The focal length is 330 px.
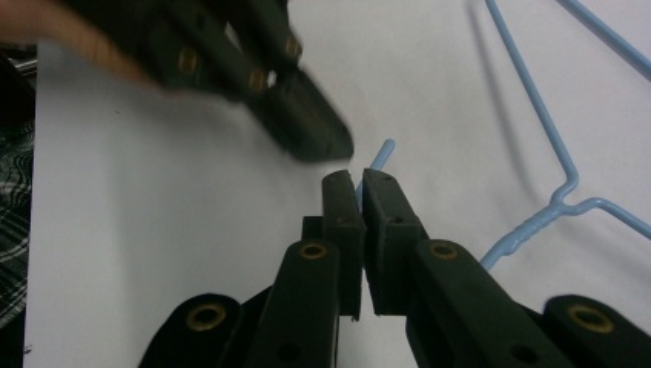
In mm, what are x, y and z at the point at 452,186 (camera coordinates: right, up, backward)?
(62, -1, -162)

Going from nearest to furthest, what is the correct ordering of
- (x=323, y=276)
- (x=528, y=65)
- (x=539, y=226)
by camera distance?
1. (x=323, y=276)
2. (x=539, y=226)
3. (x=528, y=65)

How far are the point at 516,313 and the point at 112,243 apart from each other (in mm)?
170

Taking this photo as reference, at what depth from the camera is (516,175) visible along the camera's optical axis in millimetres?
163

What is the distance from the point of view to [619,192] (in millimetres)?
158

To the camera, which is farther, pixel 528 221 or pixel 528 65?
pixel 528 65

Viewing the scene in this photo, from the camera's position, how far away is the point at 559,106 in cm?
17.5

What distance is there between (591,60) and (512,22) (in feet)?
0.16

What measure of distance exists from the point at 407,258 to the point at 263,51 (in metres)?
0.09

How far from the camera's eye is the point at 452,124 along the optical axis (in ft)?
0.57

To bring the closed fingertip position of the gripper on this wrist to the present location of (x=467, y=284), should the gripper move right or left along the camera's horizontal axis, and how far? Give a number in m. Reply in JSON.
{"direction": "right", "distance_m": 0.017}

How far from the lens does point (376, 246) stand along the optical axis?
0.256 ft

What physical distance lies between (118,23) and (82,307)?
0.13 metres

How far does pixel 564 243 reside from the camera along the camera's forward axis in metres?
0.15

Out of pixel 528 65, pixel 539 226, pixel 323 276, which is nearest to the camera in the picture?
pixel 323 276

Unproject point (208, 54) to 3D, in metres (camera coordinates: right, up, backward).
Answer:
(-0.036, 0.040, -0.102)

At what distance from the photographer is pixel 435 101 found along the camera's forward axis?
0.18m

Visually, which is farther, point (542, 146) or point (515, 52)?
point (515, 52)

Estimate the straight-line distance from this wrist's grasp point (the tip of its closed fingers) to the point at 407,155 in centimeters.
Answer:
6.9

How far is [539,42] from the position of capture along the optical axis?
0.19 meters

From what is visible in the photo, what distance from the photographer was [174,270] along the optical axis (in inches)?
6.05

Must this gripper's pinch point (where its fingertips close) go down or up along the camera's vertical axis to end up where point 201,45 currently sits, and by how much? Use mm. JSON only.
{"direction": "up", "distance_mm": 49}

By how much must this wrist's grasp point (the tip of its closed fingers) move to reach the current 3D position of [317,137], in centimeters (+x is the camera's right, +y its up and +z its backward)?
(-1.2, 2.4, -1.0)

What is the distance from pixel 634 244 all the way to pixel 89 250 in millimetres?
252

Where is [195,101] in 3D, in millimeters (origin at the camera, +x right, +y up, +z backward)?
(-72, 46, -185)

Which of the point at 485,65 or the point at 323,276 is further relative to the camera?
the point at 485,65

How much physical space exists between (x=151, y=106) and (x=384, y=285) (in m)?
0.17
